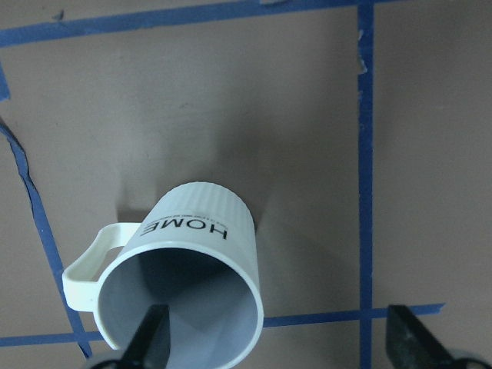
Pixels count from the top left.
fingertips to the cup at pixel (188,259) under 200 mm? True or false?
true
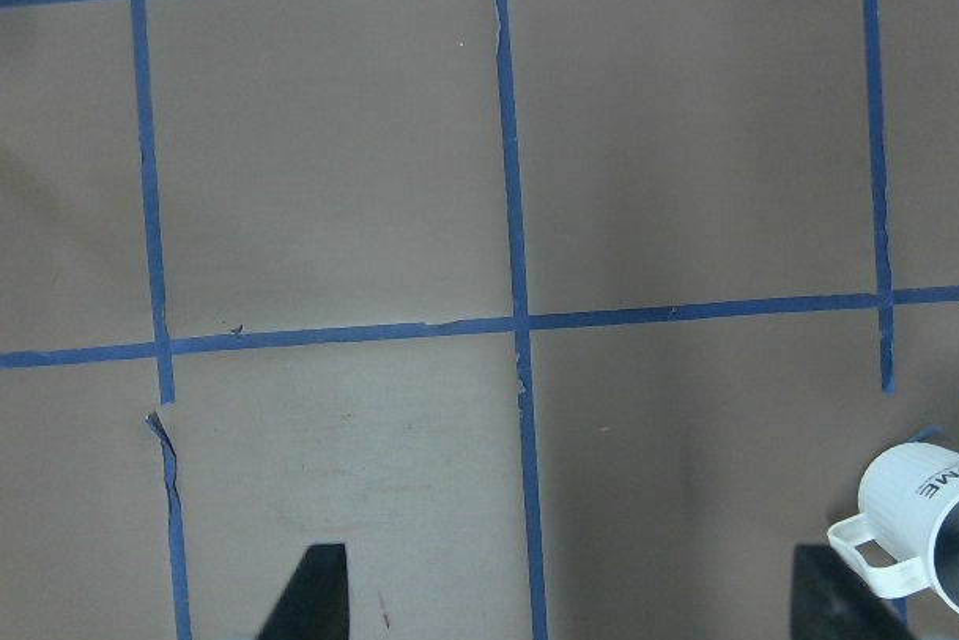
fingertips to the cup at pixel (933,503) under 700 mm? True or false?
true
